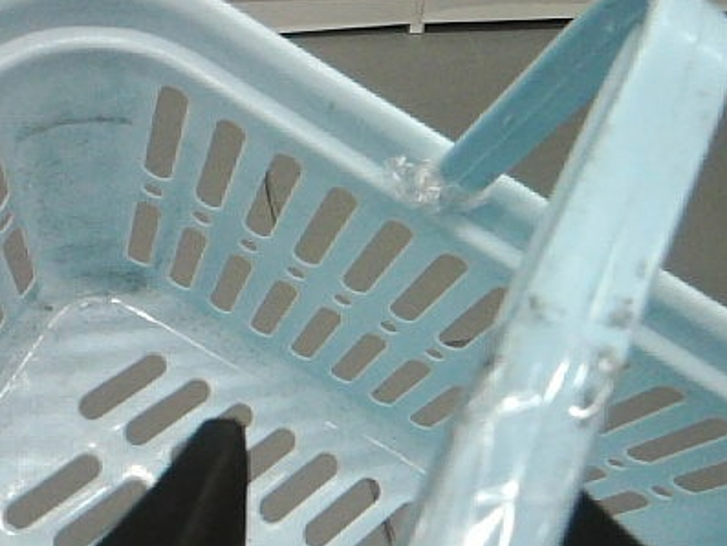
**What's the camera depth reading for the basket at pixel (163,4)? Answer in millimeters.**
211 mm.

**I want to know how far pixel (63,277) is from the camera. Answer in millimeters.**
320 mm.

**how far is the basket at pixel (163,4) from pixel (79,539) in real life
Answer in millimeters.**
181 mm.

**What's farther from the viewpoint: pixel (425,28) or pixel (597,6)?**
Pixel (425,28).

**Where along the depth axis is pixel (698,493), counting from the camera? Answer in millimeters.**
274 mm.

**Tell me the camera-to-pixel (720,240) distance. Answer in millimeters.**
1892 mm.

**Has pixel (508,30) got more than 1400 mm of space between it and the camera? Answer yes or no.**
Yes.

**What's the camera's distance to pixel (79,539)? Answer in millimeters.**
300 mm.

